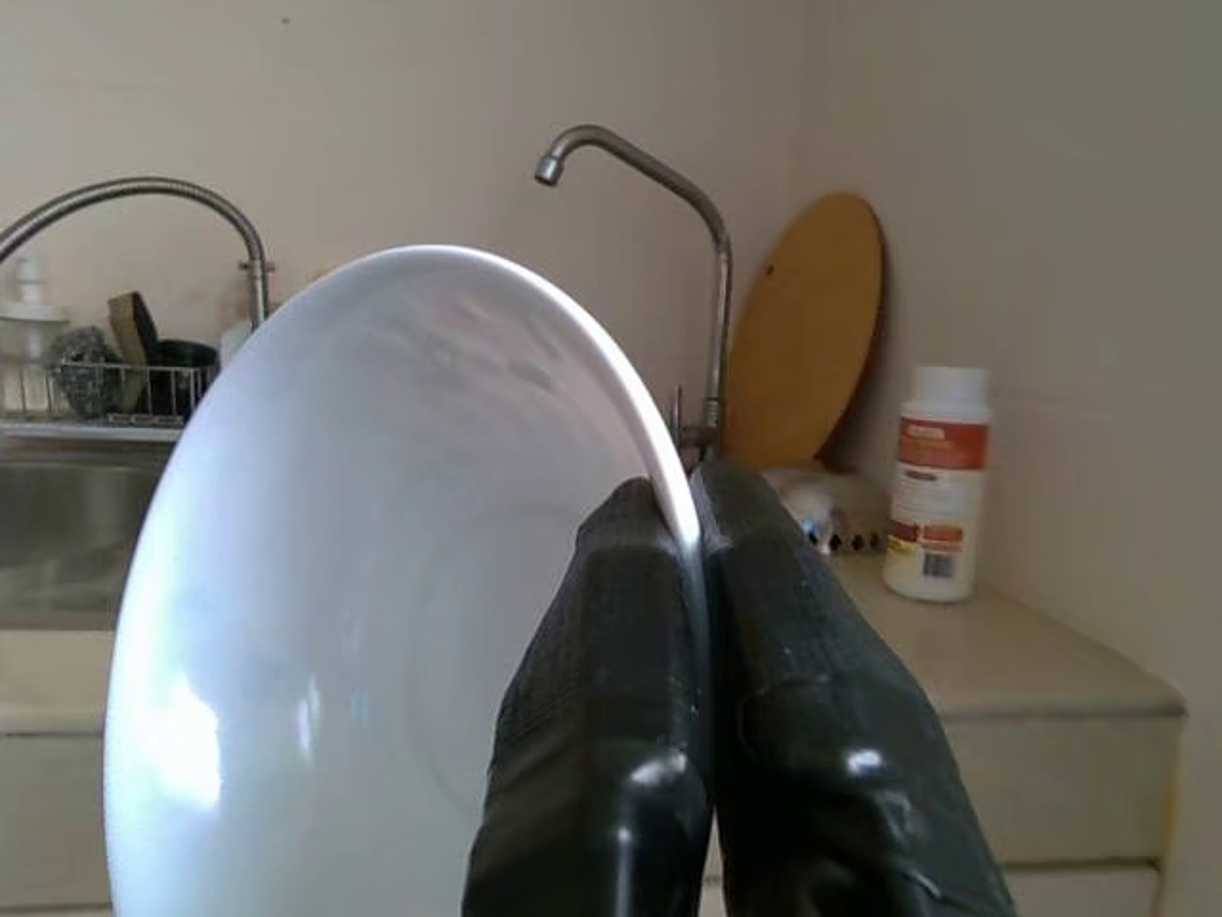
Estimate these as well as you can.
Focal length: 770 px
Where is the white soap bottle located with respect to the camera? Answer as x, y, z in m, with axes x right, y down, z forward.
(0.189, -0.017, 0.441)
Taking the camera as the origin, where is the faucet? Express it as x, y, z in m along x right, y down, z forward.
(-0.023, -0.286, 0.700)
